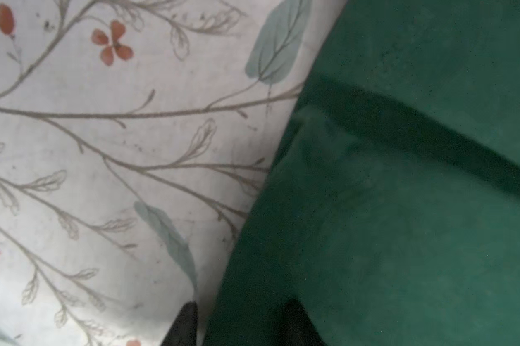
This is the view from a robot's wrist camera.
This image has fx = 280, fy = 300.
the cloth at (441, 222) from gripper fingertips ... 7.2 cm
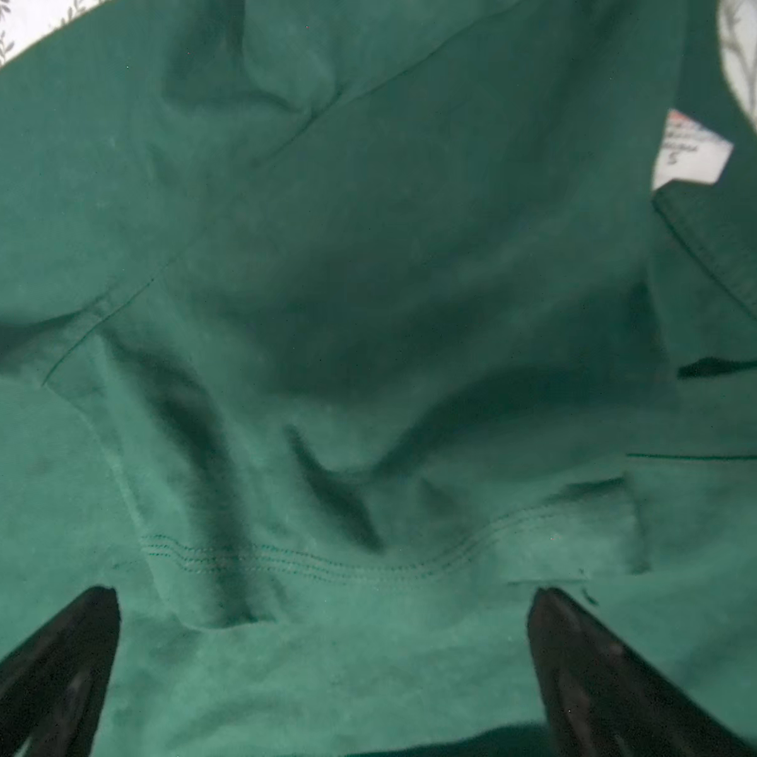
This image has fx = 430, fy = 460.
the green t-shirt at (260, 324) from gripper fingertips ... 8.4 cm
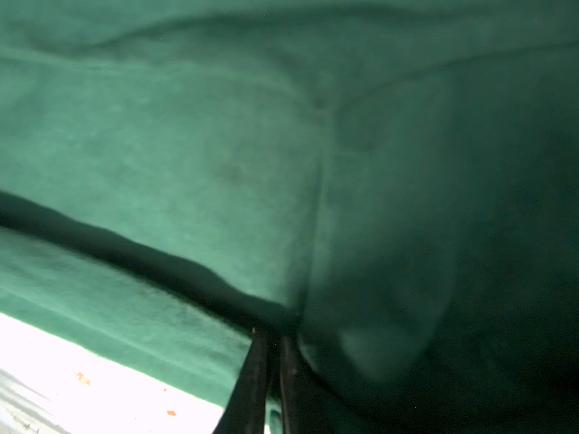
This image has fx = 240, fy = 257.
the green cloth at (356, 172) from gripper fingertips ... 7.0 cm
